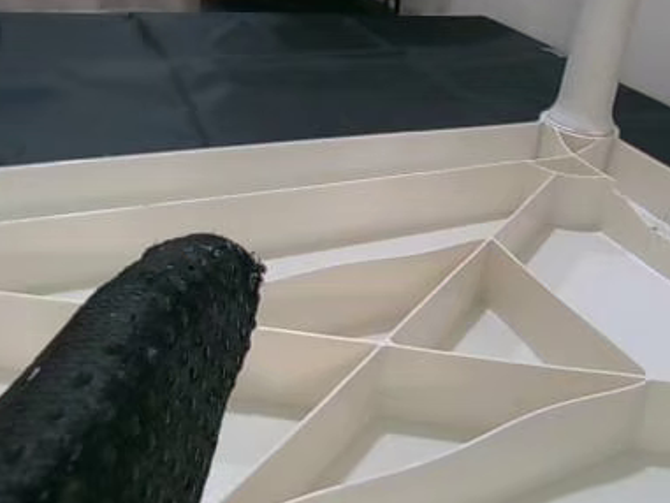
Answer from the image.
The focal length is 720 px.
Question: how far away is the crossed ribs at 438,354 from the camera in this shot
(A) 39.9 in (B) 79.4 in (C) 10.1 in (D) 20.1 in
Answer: (C) 10.1 in

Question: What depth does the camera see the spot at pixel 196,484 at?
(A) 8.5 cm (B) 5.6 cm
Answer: (A) 8.5 cm

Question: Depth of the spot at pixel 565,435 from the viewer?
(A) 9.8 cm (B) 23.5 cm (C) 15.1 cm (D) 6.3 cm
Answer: (B) 23.5 cm

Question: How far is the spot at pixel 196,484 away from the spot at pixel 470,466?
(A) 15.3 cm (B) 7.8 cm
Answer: (A) 15.3 cm

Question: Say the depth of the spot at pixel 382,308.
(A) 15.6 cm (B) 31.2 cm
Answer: (B) 31.2 cm

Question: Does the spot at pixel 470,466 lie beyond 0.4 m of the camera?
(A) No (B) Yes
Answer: (A) No

